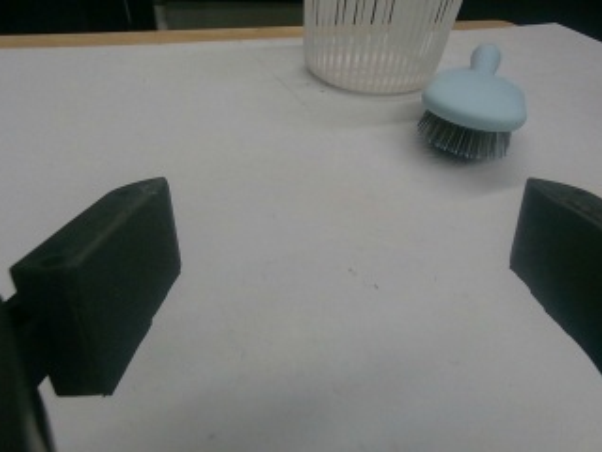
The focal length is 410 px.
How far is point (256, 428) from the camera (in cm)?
13.9
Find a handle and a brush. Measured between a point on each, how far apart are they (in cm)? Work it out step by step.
Handle: pixel (484, 63), depth ~ 32.4 cm
Brush: pixel (473, 100), depth ~ 26.9 cm
Offset in the image plane ~ 5.5 cm
Depth offset = 32.4 - 26.9 = 5.5 cm
Total distance = sqrt(offset in the image plane**2 + depth offset**2) = sqrt(5.5**2 + 5.5**2) = 7.8 cm
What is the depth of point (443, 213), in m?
0.245
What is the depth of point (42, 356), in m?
0.065
